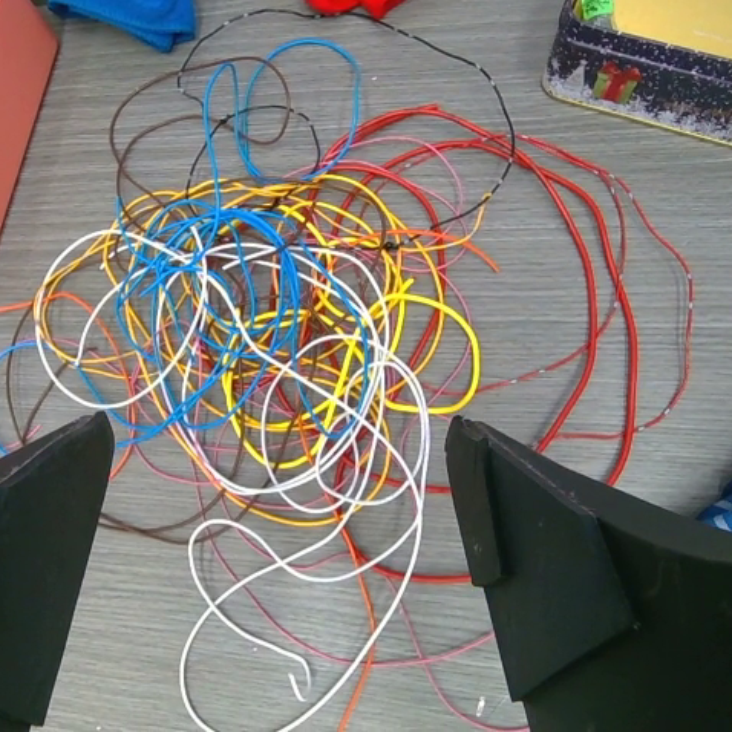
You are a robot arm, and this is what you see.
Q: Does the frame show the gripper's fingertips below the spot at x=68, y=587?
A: no
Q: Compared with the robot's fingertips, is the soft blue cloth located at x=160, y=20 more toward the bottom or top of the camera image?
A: top
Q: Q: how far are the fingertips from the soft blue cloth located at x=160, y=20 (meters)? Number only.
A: 0.328
